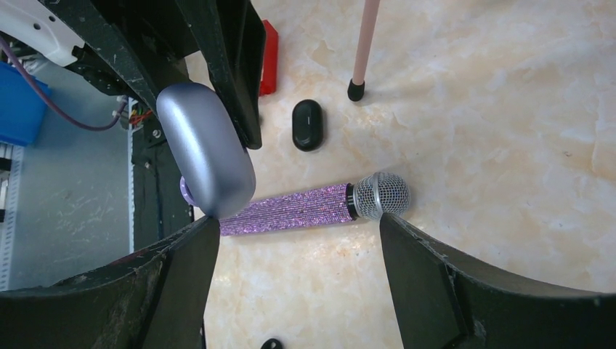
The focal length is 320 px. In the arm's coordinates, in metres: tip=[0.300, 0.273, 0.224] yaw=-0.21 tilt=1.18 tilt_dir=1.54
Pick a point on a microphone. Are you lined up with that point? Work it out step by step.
Microphone: pixel (334, 203)
Going straight down, the gripper lands at: (380, 245)
Offset right in the picture ≈ -0.036 m
Offset up in the picture ≈ 0.039 m
Picture right, in the arm's axes = (cos(yaw), sin(yaw)) = (cos(-0.21), sin(-0.21)) = (0.978, -0.208)
Picture up, in the arm's axes = (-sin(yaw), cos(yaw)) = (0.208, 0.978)
Move = offset right × picture right + offset up × picture up = -0.036 × (0.978, -0.208) + 0.039 × (0.208, 0.978) = (-0.027, 0.046) m
Goal = tip + move = (0.300, 0.273) + (-0.027, 0.046) = (0.273, 0.319) m
Distance to move = √((-0.027)² + 0.046²) = 0.053 m
Lined up (within 0.02 m)? 0.053 ≥ 0.02, so no
